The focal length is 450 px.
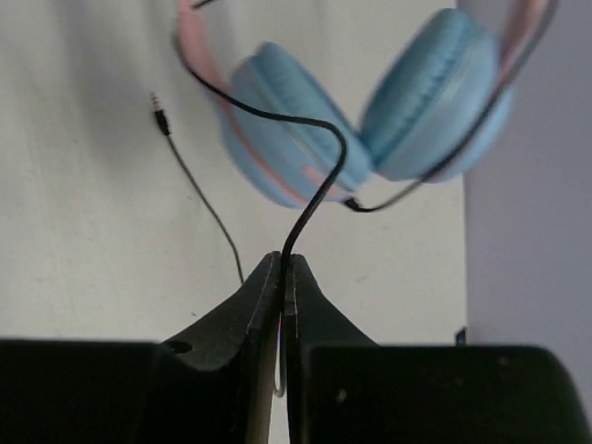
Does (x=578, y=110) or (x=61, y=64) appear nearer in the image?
(x=61, y=64)

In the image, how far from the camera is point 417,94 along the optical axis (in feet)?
0.685

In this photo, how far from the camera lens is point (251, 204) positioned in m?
0.414

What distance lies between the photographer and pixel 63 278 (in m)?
0.320

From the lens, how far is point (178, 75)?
0.356 m

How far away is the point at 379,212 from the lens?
1.739 ft

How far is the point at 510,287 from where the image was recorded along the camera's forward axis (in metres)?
0.648

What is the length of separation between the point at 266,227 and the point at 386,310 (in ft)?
0.718

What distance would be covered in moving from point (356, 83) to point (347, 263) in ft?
0.639

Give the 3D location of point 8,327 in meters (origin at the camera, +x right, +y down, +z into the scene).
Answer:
(-0.191, 0.070, 0.303)

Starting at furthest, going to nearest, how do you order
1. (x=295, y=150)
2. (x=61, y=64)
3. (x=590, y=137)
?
(x=590, y=137), (x=61, y=64), (x=295, y=150)

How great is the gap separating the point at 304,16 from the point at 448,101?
0.269 meters

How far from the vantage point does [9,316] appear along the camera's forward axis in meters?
0.302

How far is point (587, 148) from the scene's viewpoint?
1.712 feet

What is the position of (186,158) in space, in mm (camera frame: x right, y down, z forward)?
(-89, -51, 369)

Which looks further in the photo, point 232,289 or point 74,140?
point 232,289

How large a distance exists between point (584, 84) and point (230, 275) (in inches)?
17.82

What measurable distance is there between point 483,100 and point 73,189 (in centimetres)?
26.9

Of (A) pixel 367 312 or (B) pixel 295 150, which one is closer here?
(B) pixel 295 150

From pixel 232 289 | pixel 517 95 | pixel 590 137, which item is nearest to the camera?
pixel 232 289

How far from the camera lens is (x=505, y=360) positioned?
0.033 metres

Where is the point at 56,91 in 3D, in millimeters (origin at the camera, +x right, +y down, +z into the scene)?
(-162, -88, 303)

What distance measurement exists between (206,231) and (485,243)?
447 millimetres
